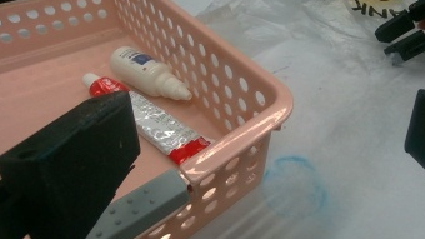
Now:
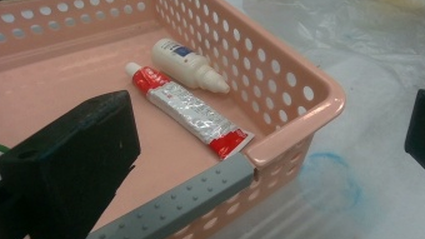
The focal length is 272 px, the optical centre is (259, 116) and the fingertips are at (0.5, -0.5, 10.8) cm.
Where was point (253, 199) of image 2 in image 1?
[210, 211]
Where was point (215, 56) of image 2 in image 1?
[176, 63]
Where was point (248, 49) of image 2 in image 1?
[202, 55]
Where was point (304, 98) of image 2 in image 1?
[257, 103]
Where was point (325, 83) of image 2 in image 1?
[273, 87]
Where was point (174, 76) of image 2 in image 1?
[135, 86]
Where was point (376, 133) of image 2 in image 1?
[344, 133]
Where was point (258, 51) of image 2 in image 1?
[211, 57]
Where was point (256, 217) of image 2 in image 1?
[218, 228]
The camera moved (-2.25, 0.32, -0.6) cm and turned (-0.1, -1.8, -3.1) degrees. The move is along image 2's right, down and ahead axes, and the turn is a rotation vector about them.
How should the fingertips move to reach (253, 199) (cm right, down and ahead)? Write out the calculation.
Match in image 1: (210, 211)
Lens distortion: small
Corrected for the turn = (210, 211) rotated by (0.1, 1.8, 3.1) degrees = (214, 207)
Shift in x = 214 - 253 = -39 px
Pixels from centre = 214 - 259 = -45 px
Depth = (focal length * move right - pixels from centre * move ahead) / shift = (272 * (-2.25) - (-45) * (-0.6)) / (-39) = (-612 - 27) / (-39) = -639 / (-39) = 16.4 cm
Right of the camera = (x - centre x) * depth / focal length = (253 - 259) * 16.4 / 272 = -0.4 cm
Down from the camera = (y - centre y) * depth / focal length = (199 - 116) * 16.4 / 272 = 5.0 cm
From the fingertips = (right, down, depth) - fingertips = (-0.4, 5.0, 16.4) - (0.5, -0.5, 10.8) = (-0.9, 5.5, 5.6) cm
Between the fingers? no
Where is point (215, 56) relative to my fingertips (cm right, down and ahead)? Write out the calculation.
Match in image 1: (176, 63)
Lens distortion: small
Corrected for the turn = (176, 63) rotated by (0.1, 1.8, 3.1) degrees = (188, 59)
Shift in x = 188 - 215 = -27 px
Pixels from centre = 188 - 259 = -71 px
Depth = (focal length * move right - pixels from centre * move ahead) / shift = (272 * (-2.25) - (-71) * (-0.6)) / (-27) = (-612 - 42.6) / (-27) = -654.6 / (-27) = 24.2 cm
Right of the camera = (x - centre x) * depth / focal length = (215 - 259) * 24.2 / 272 = -3.9 cm
Down from the camera = (y - centre y) * depth / focal length = (56 - 116) * 24.2 / 272 = -5.3 cm
From the fingertips = (right, down, depth) - fingertips = (-3.9, -5.3, 24.2) - (0.5, -0.5, 10.8) = (-4.4, -4.8, 13.4) cm
Between the fingers? no
